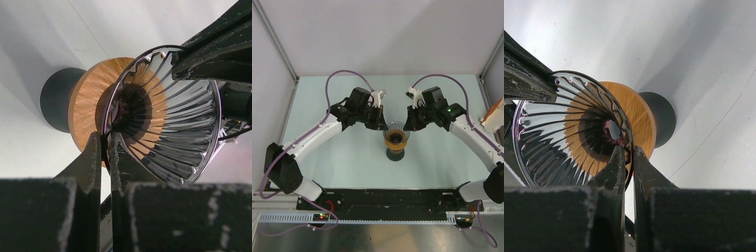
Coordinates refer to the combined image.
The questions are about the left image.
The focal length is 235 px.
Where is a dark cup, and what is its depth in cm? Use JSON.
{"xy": [57, 99], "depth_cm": 28.4}
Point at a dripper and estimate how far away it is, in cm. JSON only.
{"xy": [180, 114], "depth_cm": 20.3}
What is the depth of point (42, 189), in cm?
3.3
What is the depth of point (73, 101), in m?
0.183
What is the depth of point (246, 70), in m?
0.153
